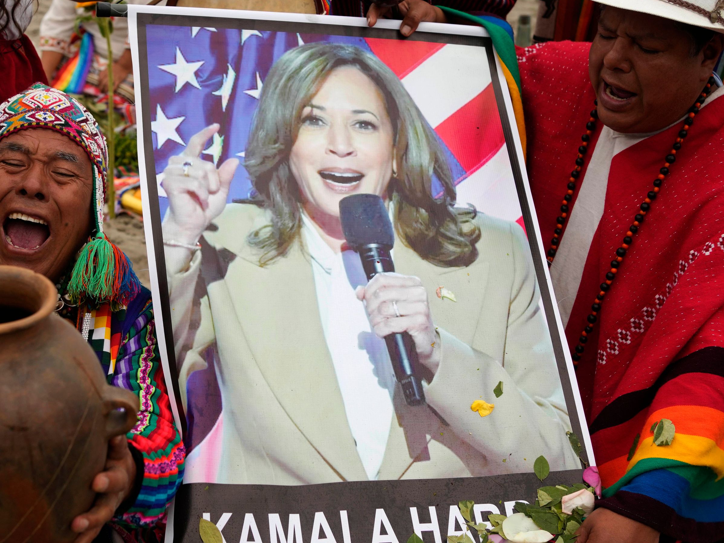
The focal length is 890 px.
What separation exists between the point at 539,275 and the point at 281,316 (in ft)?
2.33

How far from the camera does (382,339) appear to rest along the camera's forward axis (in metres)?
2.18

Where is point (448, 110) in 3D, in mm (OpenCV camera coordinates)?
(240, -451, 2527)

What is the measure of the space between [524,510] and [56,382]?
1.11 meters

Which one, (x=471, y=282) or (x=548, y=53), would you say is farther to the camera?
(x=548, y=53)

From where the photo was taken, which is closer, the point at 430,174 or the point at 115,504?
the point at 115,504

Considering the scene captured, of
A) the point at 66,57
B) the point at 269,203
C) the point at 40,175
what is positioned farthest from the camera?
the point at 66,57

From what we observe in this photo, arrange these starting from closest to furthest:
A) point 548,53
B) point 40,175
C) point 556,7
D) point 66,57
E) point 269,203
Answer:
point 40,175, point 269,203, point 548,53, point 556,7, point 66,57

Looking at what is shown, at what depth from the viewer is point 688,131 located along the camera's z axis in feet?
7.91

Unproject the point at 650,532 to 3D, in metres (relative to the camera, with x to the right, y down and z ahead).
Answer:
(0.61, 0.56, 1.93)

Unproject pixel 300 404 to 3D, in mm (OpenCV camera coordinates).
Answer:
(-143, 309, 2042)

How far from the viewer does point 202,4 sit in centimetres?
252

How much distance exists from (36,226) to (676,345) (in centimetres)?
149

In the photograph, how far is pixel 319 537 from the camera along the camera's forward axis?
187 centimetres

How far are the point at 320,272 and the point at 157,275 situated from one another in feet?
1.35

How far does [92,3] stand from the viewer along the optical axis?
492 cm

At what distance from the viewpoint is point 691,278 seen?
87.1 inches

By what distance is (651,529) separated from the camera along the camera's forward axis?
193cm

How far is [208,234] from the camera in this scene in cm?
218

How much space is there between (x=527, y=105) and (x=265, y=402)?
1.32m

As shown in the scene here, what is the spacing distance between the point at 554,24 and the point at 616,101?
6.29ft

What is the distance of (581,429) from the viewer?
2.18m
